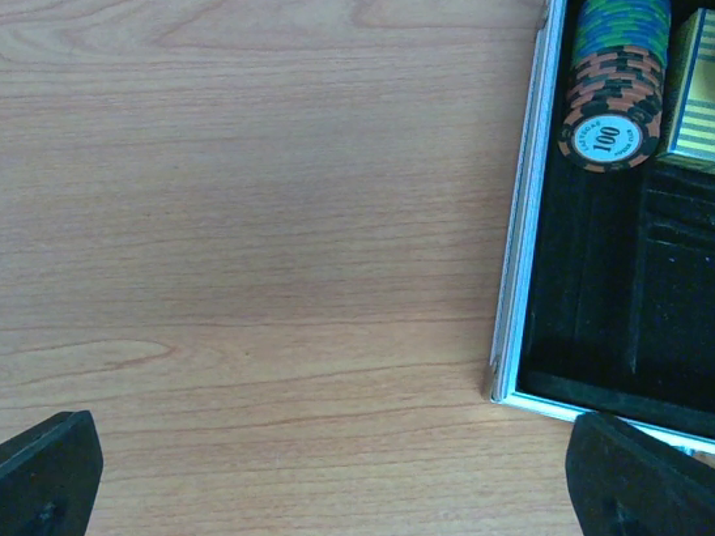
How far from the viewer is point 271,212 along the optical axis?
24.4 centimetres

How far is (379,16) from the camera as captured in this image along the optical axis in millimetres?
274

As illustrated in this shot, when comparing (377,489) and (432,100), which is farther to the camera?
(432,100)

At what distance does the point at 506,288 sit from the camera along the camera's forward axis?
0.230m

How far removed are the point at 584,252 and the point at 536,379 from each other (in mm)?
61

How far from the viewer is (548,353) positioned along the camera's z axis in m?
0.221

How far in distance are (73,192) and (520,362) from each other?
22.4 centimetres

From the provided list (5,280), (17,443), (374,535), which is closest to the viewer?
(17,443)

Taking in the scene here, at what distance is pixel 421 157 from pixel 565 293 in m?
0.092

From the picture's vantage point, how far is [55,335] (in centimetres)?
22.7

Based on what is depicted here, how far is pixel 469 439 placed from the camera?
0.220 m

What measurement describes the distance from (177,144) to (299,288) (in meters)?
0.098

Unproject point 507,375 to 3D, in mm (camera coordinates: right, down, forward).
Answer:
(57, 41, 198)

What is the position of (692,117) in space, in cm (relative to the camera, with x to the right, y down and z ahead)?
(14.5, -6.6, 22.6)

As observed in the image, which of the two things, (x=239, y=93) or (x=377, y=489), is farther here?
(x=239, y=93)

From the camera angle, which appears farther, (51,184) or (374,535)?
(51,184)

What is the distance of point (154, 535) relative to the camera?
20.7cm

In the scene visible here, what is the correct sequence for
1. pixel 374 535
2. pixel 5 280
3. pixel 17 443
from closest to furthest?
pixel 17 443
pixel 374 535
pixel 5 280

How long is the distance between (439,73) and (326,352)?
0.154 metres

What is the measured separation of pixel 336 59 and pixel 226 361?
16.4cm

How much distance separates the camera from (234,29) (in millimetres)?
270

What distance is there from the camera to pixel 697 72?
0.751 ft

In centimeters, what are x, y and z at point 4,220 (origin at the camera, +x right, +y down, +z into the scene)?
(-17.4, -2.3, 24.0)
